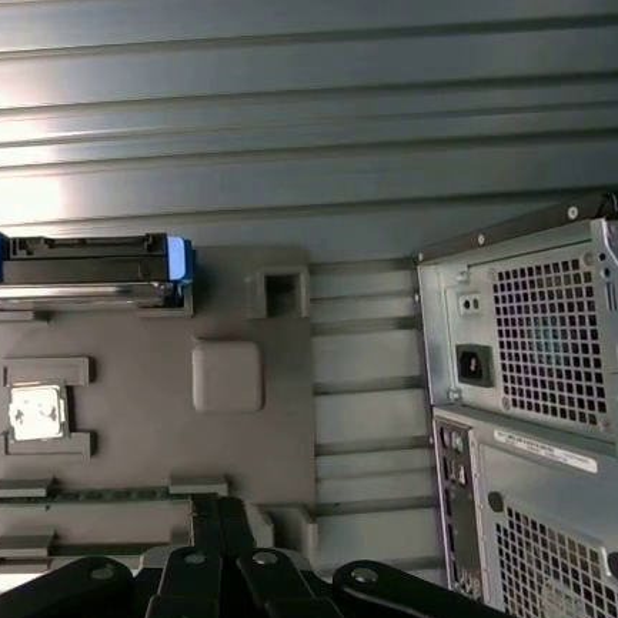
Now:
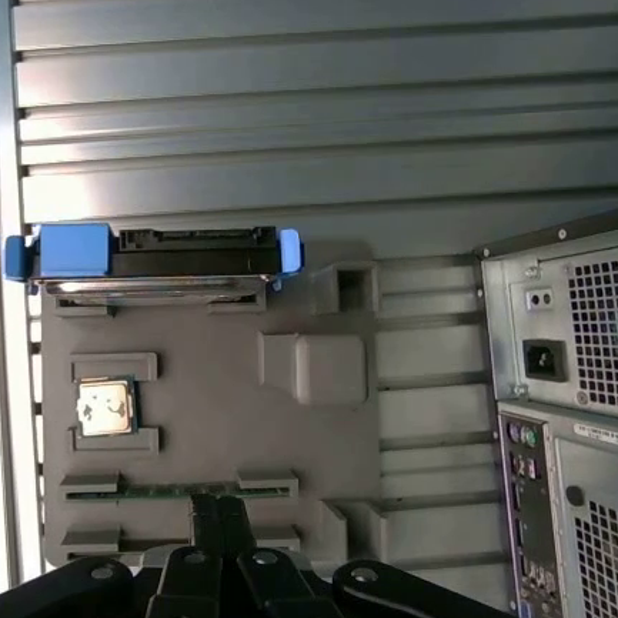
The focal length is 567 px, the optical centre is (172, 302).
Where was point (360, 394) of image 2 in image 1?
[256, 401]
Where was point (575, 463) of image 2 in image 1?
[496, 469]
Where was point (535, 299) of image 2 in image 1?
[467, 303]
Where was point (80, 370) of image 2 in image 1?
[12, 374]
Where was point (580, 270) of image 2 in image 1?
[502, 275]
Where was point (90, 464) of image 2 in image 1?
[23, 469]
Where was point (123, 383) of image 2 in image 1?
[55, 387]
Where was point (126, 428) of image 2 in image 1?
[58, 433]
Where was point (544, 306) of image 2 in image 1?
[474, 311]
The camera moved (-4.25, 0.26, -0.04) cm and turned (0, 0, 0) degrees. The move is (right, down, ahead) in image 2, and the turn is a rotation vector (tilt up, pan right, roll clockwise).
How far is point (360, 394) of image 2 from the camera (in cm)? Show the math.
Match in image 1: (256, 401)
Lens distortion: small
Corrected for the turn = (256, 401) rotated by (0, 0, 0) degrees = (256, 401)
Disparity in x = 256 - 360 = -104 px
Pixels from centre = 256 - 172 = 84 px
Depth = (focal length · move right - pixels from centre · move ahead) / disparity = (567 · (-4.25) - 84 · (-0.04)) / (-104) = (-2409.75 - (-3.36)) / (-104) = -2406.39 / (-104) = 23.1 cm
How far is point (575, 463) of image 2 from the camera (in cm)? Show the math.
Match in image 1: (496, 469)
Lens distortion: too large to triangulate
Estimated depth ≈ 29.6 cm
